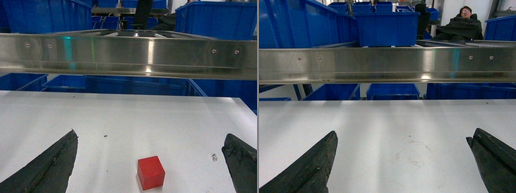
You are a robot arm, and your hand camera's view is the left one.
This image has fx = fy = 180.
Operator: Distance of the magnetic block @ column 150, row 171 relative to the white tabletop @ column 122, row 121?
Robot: I'd say 179 mm.
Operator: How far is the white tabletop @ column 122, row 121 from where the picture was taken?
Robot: 433 mm, roughly.
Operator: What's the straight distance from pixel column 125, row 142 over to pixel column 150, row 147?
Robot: My estimate is 53 mm.
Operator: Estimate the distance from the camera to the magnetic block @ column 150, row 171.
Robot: It's roughly 270 mm from the lens.
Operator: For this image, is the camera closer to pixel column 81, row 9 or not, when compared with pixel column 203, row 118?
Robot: no
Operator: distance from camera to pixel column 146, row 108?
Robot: Pixel column 146, row 108 sits about 482 mm away.
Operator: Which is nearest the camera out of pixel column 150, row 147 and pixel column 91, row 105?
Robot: Pixel column 150, row 147 is in front.
